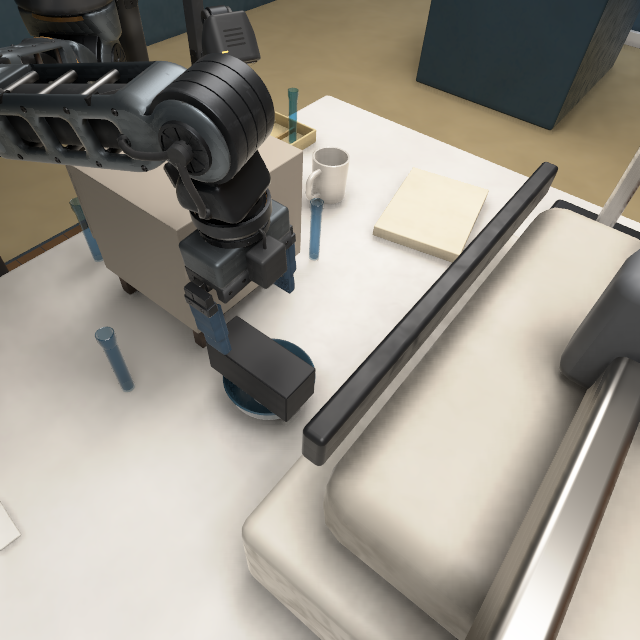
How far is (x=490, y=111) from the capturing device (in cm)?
286.1

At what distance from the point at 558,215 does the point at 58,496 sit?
26.20 inches

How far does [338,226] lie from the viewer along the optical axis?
917 millimetres

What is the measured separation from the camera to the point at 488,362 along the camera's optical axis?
429 mm

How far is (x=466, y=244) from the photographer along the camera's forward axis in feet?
2.960

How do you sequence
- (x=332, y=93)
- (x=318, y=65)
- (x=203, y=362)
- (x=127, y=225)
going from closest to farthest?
(x=127, y=225)
(x=203, y=362)
(x=332, y=93)
(x=318, y=65)

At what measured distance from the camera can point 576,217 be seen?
57.2 cm

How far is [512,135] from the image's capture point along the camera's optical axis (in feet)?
8.838

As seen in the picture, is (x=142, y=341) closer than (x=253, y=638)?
No

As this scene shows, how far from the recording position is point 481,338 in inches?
17.58

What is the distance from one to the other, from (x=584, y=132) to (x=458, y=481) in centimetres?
300.0

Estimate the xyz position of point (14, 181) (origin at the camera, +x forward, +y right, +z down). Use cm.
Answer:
(219.8, -135.9, -61.6)

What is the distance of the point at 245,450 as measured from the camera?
2.036 feet

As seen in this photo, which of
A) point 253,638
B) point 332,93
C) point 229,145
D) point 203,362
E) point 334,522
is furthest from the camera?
point 332,93

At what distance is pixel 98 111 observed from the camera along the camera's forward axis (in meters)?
0.353

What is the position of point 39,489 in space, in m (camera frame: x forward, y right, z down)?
(0.576, -0.327, 0.198)

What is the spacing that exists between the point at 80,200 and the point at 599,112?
3.191 metres

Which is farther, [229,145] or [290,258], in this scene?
[290,258]

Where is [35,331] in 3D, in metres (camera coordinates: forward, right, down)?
(0.724, -0.417, 0.017)

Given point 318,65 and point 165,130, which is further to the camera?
point 318,65

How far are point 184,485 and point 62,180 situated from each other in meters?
2.083

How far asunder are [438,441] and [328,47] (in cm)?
353.4

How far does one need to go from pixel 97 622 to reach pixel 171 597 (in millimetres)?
73
